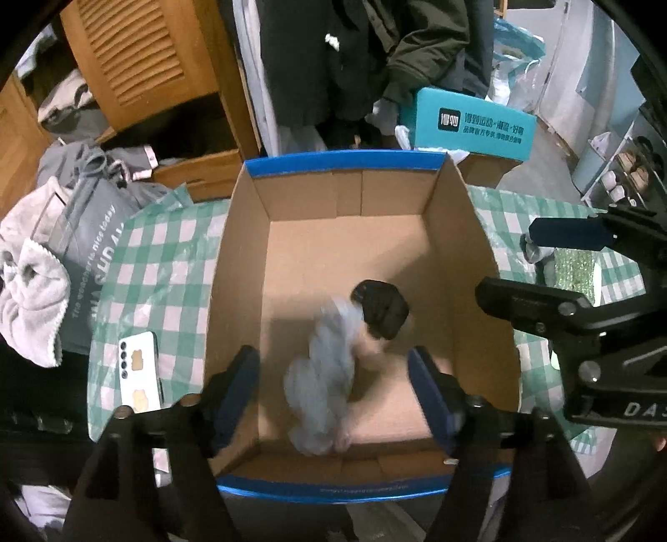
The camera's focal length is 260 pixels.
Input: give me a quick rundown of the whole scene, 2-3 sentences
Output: An open cardboard box sits on a checked cloth, with a wispy pale item and a small dark crumpled item inside. Black gripper arms reach in from the bottom and right edges. Around it are a phone, hanging clothes, wooden cabinet doors and piled fabric.
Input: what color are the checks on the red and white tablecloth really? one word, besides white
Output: Green
Input: When you look at this picture and think about how far things are from the camera, which would you say is nearer, the white phone @ (140, 371) or the surface at (435, 137)?
Output: white phone @ (140, 371)
Input: From where the camera is, is the teal carton @ (471, 125) the more distant one compared to the open cardboard box @ (455, 250)? Return a boolean.
Output: true
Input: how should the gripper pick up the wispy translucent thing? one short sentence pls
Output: Close the jaws gently around a bunched-up part and lift slowly, since it looks light and flimsy.
Input: Distance from the teal carton @ (471, 125) to the surface at (435, 137)? Use millimeters. Number only.
Output: 95
